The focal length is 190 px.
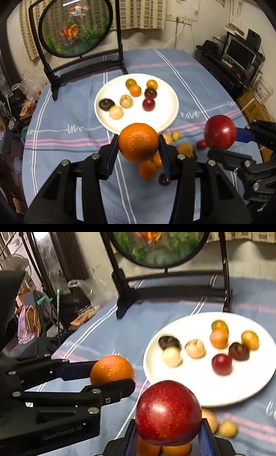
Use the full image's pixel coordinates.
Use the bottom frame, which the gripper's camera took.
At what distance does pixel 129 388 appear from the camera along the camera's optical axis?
16.9 centimetres

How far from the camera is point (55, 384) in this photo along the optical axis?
0.465m

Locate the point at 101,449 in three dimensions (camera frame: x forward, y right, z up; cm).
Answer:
(28.0, -6.8, -17.4)

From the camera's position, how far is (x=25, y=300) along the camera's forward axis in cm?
193.1

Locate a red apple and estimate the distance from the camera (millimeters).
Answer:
(168, 413), 92 millimeters

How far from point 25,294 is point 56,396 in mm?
2354

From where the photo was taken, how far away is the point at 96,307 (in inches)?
51.43

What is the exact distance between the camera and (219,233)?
369 mm

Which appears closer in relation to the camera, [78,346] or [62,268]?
[78,346]

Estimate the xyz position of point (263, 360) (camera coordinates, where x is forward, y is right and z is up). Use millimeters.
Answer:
(287, 226, -22)

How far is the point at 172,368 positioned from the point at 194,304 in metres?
0.261

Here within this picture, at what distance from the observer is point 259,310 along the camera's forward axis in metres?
0.408

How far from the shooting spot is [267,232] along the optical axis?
0.640 m

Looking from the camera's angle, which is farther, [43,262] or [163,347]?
[43,262]

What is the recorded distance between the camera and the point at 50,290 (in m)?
1.826

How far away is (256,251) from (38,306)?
6.456 feet

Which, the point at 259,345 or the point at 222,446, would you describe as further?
the point at 259,345

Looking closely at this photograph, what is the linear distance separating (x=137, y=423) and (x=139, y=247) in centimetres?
52.2
